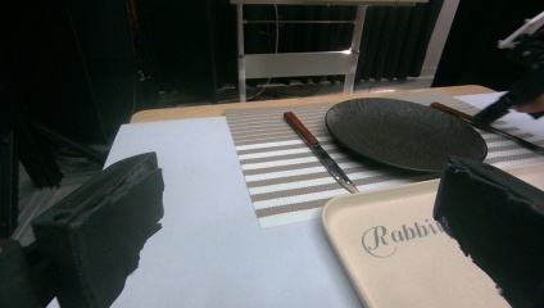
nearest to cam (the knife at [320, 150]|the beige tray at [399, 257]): The beige tray.
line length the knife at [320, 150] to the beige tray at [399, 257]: 17cm.
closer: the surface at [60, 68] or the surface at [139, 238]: The surface at [139, 238].
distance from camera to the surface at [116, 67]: 127cm.
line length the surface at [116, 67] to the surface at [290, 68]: 101cm.
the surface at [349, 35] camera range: 213cm.
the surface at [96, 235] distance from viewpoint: 6cm.
